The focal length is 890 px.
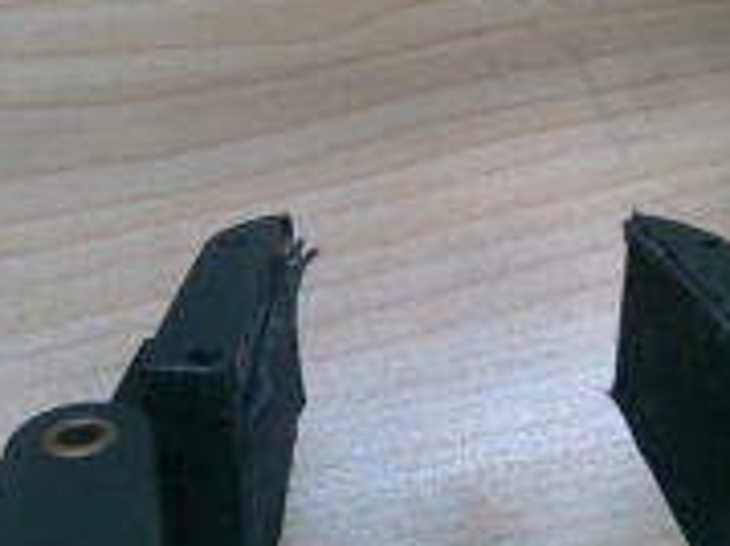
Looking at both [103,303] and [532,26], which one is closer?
[103,303]

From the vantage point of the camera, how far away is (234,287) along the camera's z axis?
87 mm

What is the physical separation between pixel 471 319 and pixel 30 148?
0.085 meters

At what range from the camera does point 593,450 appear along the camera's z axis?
14.2 cm

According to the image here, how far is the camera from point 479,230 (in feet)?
0.523

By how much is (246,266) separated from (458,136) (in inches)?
3.43

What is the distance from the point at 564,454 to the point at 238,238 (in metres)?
0.070

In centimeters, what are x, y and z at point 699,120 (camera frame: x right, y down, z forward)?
(6.7, -3.1, 17.6)

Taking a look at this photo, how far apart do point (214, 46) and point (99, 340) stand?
0.065m

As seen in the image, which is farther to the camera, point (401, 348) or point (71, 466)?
point (401, 348)

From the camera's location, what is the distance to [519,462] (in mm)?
140

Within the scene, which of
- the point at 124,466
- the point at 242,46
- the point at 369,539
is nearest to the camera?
the point at 124,466

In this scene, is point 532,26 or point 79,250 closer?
point 79,250

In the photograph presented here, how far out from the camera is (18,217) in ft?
0.500

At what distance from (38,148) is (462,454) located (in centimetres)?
9.2

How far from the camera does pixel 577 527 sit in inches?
5.34

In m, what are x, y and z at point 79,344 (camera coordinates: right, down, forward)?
(-0.046, 0.011, 0.142)

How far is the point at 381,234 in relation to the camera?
0.515ft

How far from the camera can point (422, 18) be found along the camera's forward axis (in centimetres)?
18.3

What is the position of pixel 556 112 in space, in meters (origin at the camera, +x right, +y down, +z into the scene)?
(0.038, -0.032, 0.174)

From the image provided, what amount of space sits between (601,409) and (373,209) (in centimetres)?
5.2

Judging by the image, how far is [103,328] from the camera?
0.472ft

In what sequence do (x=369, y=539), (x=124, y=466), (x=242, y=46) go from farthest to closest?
(x=242, y=46) > (x=369, y=539) > (x=124, y=466)
